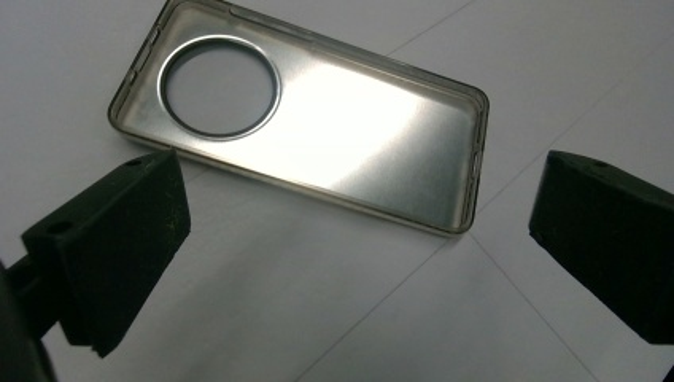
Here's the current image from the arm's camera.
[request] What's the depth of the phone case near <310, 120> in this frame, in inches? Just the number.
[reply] 6.6
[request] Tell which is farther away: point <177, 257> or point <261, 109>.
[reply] point <261, 109>
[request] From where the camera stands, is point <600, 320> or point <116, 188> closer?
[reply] point <116, 188>
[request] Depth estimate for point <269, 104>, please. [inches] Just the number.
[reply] 6.6
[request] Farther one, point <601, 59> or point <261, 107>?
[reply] point <601, 59>
